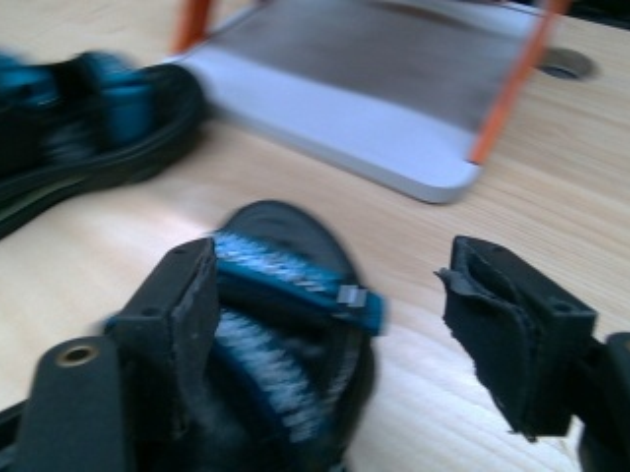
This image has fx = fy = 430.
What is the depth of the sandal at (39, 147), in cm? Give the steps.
Physical size ≈ 7.7 cm
Endpoints: (4, 56), (59, 199)
Size in the image = √((59 - 4)² + (199 - 56)²) = 153 px
Distance = focal length × physical size / size in the image = 430 × 7.7 / 153 = 21.6 cm
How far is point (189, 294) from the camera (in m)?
0.076
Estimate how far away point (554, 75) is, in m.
0.330
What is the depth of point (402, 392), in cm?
18.3
